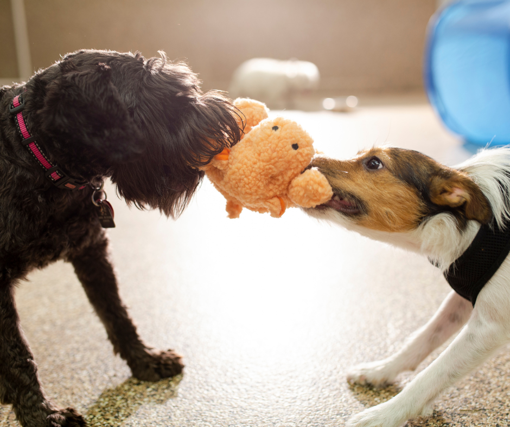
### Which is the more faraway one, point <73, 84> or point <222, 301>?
point <222, 301>

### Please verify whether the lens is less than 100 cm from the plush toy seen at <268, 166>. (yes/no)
yes

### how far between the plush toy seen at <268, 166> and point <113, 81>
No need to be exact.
approximately 19 cm

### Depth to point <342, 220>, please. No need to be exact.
approximately 77 cm

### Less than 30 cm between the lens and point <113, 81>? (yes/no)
no

